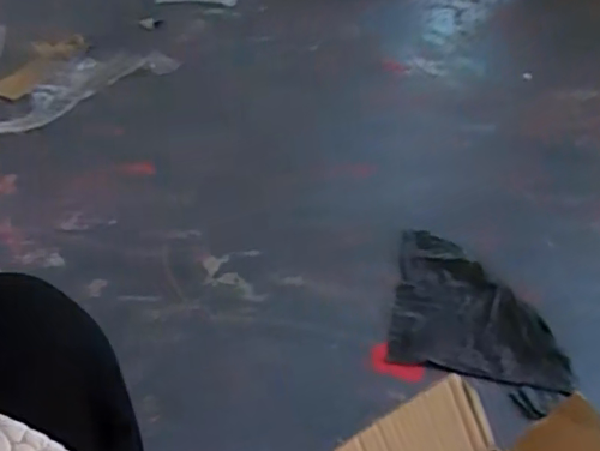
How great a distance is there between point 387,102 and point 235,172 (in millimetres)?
366

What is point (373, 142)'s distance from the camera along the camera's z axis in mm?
1223

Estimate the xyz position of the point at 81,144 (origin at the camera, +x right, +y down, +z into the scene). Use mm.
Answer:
(-375, -139, 1135)

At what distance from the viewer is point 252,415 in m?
0.783

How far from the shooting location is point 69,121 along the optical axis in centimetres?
118.9

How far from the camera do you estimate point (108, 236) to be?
98.2 cm

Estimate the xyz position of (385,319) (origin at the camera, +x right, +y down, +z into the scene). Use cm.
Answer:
(11.3, 12.4, 88.2)

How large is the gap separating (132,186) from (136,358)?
342 mm

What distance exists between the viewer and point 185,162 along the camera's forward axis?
111.8cm

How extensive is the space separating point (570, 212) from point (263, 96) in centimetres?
58.1

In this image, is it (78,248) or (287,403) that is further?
(78,248)

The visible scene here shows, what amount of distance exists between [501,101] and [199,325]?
78.6 centimetres

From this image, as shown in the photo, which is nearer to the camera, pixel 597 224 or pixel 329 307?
pixel 329 307

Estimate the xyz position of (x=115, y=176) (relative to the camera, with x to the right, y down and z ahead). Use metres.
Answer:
(-0.300, -0.079, 1.080)

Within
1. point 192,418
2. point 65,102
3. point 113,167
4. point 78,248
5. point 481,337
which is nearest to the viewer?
point 192,418

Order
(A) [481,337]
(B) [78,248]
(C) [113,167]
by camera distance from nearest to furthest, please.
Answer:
(A) [481,337] → (B) [78,248] → (C) [113,167]

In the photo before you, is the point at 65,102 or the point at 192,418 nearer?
the point at 192,418

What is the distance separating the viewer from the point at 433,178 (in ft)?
3.759

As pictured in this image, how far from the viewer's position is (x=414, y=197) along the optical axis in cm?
109.3

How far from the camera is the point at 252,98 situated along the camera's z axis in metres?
1.265

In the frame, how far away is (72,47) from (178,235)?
608 millimetres

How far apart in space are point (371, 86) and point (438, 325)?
61.3cm

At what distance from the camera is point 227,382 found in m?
0.813
